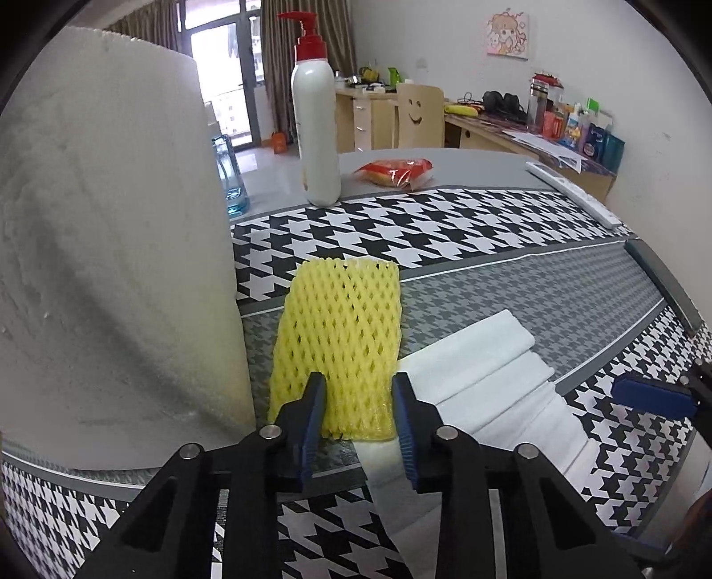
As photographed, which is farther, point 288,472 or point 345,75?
point 345,75

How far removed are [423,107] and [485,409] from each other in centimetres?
108.9

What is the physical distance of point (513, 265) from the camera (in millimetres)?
195

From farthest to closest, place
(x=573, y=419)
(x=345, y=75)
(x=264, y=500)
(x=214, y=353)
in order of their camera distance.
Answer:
(x=345, y=75) > (x=573, y=419) > (x=214, y=353) > (x=264, y=500)

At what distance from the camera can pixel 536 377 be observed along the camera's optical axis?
126mm

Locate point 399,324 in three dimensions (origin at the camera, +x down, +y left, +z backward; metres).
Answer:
(0.008, -0.022, -0.145)

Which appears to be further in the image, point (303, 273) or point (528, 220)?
point (528, 220)

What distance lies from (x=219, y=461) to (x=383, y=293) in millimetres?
120

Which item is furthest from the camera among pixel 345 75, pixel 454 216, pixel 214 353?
pixel 345 75

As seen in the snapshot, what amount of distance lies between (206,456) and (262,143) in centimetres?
390.3

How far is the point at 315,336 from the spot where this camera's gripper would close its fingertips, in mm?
32

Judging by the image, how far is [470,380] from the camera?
13.0 cm

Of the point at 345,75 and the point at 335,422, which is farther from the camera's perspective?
the point at 345,75

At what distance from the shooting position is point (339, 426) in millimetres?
115

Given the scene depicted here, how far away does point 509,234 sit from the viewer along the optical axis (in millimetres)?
224

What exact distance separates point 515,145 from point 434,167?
0.435 m

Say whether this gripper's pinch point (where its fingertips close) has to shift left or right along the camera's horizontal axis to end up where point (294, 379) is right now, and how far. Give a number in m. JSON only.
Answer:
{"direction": "left", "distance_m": 0.030}

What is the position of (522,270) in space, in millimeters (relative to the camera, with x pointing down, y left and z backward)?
(-33, -132, -192)

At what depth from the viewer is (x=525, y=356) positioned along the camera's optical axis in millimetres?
137

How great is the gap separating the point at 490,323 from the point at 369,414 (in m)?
0.092

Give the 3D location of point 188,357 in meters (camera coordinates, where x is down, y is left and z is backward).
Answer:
(0.013, 0.048, -0.066)

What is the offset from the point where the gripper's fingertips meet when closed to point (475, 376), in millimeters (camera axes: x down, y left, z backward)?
(-1, -61, 0)

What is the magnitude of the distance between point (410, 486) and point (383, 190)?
0.272m

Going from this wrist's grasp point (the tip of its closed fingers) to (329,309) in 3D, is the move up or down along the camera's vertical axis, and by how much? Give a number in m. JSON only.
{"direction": "up", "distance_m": 0.035}

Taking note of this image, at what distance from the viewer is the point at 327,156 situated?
0.719 feet

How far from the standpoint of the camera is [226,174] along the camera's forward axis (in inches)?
9.20

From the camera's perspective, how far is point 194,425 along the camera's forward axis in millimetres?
72
